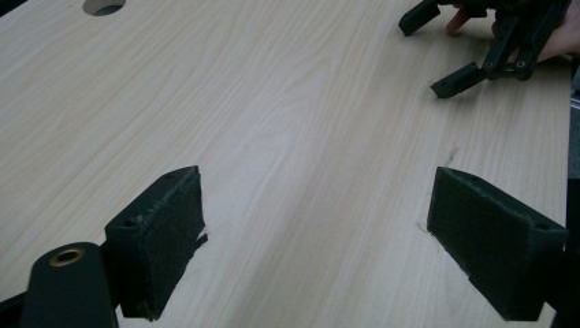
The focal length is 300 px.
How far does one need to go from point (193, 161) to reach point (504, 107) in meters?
0.30

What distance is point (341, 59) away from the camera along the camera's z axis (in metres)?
0.31

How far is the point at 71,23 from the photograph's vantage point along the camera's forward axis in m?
0.34

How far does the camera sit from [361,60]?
0.31m

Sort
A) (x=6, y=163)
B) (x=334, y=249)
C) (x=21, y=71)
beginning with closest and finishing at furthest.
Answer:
1. (x=334, y=249)
2. (x=6, y=163)
3. (x=21, y=71)

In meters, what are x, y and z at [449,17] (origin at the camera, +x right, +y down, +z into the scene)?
(0.189, -0.175, 0.350)

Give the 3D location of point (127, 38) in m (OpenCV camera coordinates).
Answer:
(-0.179, -0.139, 0.325)

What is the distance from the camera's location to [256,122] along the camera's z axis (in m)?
0.27

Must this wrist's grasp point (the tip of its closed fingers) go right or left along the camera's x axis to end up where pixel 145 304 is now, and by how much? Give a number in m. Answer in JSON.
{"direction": "left", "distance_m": 0.043}

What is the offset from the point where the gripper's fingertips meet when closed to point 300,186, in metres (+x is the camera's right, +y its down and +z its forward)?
(-0.001, 0.011, 0.129)

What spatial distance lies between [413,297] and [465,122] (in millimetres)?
170

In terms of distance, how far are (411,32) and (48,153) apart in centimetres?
37.6

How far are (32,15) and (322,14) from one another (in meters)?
0.34

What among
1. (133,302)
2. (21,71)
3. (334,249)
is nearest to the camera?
(133,302)

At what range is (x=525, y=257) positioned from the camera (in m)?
0.06

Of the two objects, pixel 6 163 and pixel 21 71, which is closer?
pixel 6 163

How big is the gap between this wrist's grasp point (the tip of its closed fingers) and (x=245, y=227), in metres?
0.13

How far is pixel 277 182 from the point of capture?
0.24 meters

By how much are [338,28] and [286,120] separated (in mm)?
145

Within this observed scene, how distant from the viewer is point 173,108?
0.915 ft

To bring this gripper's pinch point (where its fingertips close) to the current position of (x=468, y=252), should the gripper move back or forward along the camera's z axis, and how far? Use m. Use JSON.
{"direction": "back", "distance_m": 0.033}

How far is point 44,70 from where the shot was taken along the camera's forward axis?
0.30m

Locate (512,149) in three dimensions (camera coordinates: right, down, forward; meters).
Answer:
(0.198, -0.013, 0.263)

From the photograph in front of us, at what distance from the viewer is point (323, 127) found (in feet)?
0.89

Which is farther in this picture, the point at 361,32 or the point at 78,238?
the point at 361,32

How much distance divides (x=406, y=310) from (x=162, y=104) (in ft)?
0.88
